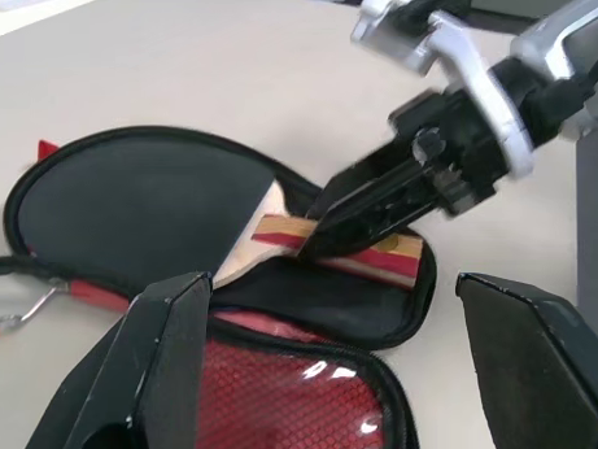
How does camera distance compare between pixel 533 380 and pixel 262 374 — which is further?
pixel 262 374

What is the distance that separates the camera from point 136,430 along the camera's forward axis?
0.195ft

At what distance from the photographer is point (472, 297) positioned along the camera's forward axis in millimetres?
101

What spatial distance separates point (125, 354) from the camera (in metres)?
0.067

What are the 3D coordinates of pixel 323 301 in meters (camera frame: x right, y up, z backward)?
(0.013, -0.041, -0.270)

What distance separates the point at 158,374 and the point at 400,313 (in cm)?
21.6

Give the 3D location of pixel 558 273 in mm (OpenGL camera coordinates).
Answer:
(155, -29, -304)

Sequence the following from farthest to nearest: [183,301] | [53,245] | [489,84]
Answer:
[53,245], [489,84], [183,301]

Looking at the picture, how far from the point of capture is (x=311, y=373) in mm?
239

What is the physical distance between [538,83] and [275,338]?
0.557 ft

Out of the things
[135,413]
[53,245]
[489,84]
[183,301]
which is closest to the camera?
[135,413]

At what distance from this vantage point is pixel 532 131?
23.3 centimetres

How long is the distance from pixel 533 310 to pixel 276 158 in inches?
12.89

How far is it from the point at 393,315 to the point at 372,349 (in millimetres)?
23

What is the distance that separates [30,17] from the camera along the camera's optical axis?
2.051 ft

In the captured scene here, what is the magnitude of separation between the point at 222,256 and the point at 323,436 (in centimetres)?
11.7

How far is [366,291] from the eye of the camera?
0.914ft

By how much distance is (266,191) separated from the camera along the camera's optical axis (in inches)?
13.56

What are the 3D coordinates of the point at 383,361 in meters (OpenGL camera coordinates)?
(0.040, -0.065, -0.241)

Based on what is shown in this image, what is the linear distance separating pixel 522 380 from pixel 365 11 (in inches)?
7.90

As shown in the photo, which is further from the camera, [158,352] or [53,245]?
[53,245]

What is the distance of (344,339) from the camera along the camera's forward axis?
25.2cm

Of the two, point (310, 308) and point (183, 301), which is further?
point (310, 308)
